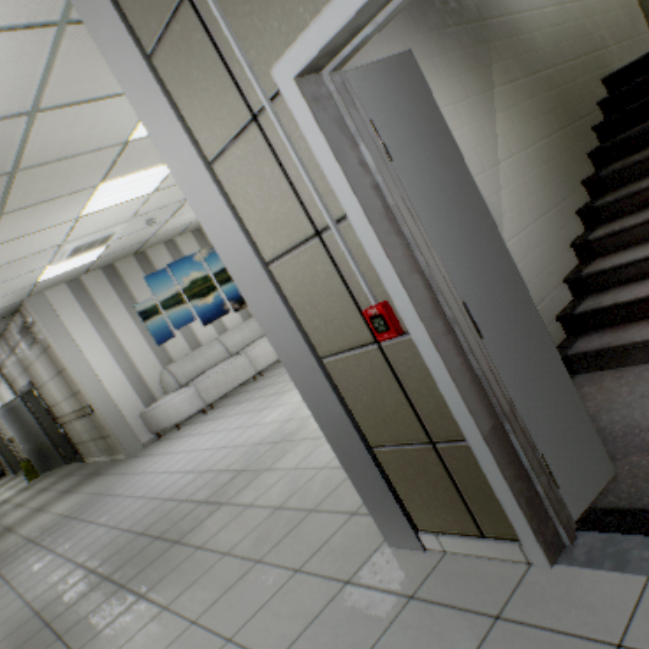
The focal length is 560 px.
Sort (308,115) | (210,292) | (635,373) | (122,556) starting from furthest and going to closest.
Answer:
1. (210,292)
2. (122,556)
3. (635,373)
4. (308,115)

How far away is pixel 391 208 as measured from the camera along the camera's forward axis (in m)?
2.08

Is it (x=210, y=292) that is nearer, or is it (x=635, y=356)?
(x=635, y=356)

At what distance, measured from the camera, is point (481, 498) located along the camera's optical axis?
232 centimetres

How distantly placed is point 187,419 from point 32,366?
3764 millimetres

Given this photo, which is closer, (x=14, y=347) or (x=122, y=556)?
(x=122, y=556)

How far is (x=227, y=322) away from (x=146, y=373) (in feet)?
6.51

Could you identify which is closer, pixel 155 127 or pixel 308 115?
pixel 308 115

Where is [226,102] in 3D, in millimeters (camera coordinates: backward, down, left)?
(-2302, -879, 375)

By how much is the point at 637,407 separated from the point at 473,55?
2.74 metres

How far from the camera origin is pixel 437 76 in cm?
373

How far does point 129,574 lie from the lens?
15.9 feet

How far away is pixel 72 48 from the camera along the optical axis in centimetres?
356

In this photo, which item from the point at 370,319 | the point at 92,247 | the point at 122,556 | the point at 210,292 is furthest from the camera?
the point at 210,292

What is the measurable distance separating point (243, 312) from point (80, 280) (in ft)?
10.5

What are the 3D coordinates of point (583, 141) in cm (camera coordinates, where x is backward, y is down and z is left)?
(-470, -160, -228)

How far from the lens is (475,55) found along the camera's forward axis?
404cm

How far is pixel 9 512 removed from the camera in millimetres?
12273

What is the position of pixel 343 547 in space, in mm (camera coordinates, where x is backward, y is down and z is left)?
(-3266, 1296, -128)

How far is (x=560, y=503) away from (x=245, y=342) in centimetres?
1021

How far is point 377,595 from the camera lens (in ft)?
8.73

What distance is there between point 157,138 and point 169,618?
113 inches

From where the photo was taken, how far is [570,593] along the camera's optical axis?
1993 mm
